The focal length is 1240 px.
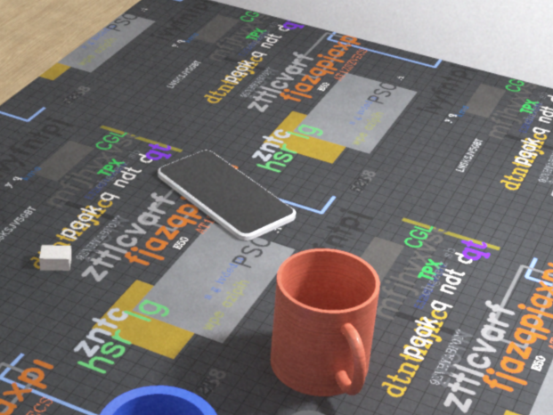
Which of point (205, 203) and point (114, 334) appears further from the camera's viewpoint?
point (205, 203)

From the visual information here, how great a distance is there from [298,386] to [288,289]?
8.2cm

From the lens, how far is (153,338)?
1.079 meters

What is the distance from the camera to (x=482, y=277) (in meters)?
1.181

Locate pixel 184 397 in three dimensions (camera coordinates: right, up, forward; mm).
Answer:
(-71, -147, 954)

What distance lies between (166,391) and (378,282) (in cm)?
19.7

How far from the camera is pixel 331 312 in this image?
0.983 m

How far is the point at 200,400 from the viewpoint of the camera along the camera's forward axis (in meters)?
0.953

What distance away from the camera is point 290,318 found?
100.1 cm

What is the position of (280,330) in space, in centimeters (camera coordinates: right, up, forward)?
(0.4, -10.2, 102.0)

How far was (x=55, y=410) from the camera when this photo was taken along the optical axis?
1.000 meters

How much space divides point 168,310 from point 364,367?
0.217m

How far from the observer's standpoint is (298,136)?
4.491 ft

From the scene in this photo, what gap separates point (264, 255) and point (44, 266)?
209mm

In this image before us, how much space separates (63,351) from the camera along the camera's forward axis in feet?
3.474

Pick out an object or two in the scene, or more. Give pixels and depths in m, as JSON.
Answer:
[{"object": "block", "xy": [55, 257], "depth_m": 1.142}, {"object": "mug", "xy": [319, 336], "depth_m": 0.996}, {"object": "phone", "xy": [226, 195], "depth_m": 1.252}]
